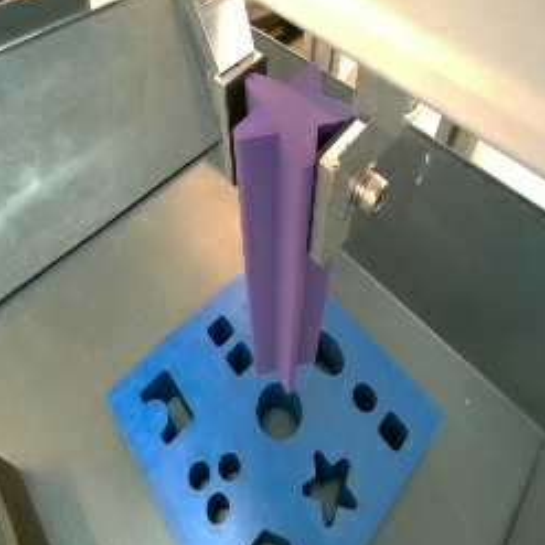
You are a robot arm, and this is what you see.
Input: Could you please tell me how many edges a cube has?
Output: A cube has 12 edges.
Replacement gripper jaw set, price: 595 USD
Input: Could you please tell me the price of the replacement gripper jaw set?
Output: The replacement gripper jaw set costs 595 USD.
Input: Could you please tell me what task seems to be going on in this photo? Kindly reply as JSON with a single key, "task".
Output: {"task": "inserting a held peg into a matching hole in a board"}
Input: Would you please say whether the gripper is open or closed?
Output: Closed on an object
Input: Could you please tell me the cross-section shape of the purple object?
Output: A star
Input: Please give distance of pixel <65, 226> from the peg seen at <276, 257>.
Output: The distance is about 43.1 cm.
